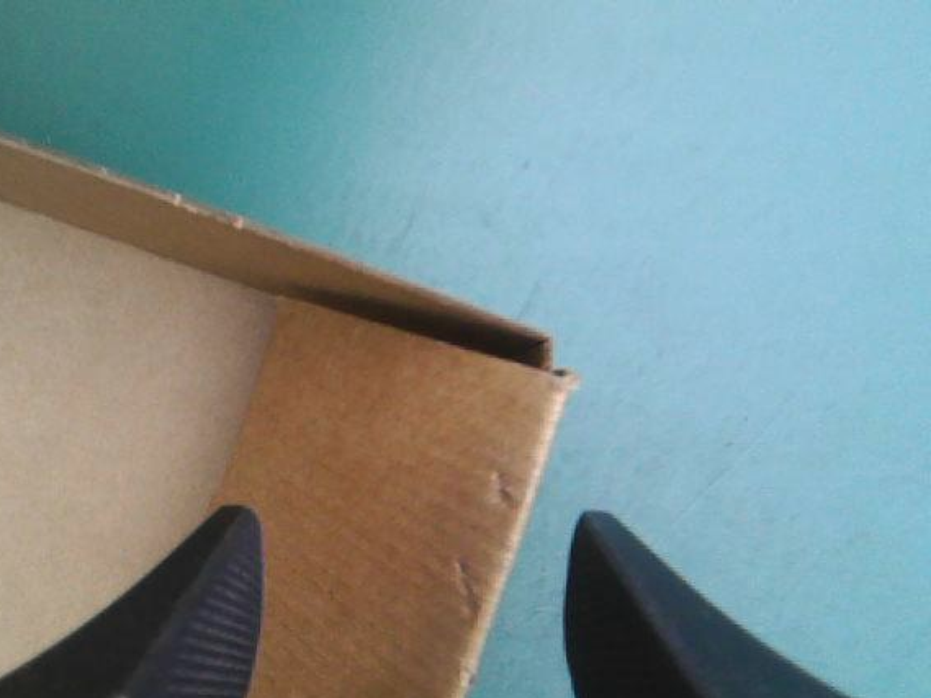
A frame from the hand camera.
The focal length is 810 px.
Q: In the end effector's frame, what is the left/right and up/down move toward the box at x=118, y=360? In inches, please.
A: 3.7 inches left, 0.9 inches down.
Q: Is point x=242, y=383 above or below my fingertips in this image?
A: Above.
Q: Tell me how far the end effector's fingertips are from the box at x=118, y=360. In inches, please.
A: Approximately 6.8 inches.
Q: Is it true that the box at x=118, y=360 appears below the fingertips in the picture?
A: No.
